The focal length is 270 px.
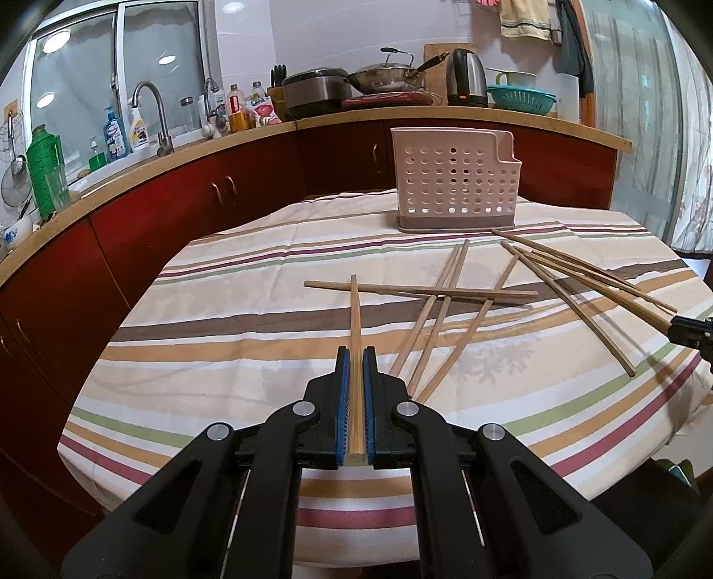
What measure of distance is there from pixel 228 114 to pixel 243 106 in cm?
8.4

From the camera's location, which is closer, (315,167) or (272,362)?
(272,362)

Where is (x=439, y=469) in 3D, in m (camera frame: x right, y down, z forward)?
(0.019, 0.042, 0.051)

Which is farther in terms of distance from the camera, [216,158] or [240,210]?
[240,210]

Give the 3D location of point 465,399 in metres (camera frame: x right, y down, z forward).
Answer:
(0.075, 0.077, 0.168)

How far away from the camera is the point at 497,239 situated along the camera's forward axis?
0.341 meters

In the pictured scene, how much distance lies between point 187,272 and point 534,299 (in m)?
0.462

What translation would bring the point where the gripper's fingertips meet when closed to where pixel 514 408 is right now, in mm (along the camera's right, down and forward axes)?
(108, 48, 23)

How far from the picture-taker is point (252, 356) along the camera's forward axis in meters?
0.222

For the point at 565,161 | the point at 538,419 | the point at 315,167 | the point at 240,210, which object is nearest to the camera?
the point at 538,419

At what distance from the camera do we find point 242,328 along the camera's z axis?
252 millimetres

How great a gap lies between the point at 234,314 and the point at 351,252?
0.530ft

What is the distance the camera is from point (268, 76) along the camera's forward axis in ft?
3.490

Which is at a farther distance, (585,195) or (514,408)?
(585,195)

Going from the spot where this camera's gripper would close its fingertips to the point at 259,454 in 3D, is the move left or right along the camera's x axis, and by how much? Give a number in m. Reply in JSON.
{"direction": "left", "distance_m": 0.023}

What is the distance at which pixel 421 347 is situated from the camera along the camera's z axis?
21.2 centimetres

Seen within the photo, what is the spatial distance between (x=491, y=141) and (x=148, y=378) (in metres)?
0.476

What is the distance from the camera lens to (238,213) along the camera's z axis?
76.9cm

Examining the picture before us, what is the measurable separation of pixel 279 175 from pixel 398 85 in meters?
0.569

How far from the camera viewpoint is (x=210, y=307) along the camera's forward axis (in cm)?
28.7

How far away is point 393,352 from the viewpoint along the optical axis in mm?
211

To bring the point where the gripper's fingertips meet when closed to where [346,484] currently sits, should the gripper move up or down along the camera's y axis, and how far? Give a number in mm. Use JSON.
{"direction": "down", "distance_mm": 80}

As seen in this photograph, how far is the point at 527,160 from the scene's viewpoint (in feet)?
1.963

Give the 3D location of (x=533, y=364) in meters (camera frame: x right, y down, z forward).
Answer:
(0.139, 0.061, 0.179)

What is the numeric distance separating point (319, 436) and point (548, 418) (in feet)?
0.548

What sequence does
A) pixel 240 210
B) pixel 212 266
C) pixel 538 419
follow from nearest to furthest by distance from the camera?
pixel 538 419 < pixel 212 266 < pixel 240 210

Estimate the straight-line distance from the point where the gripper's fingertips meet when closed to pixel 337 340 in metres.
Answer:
0.100
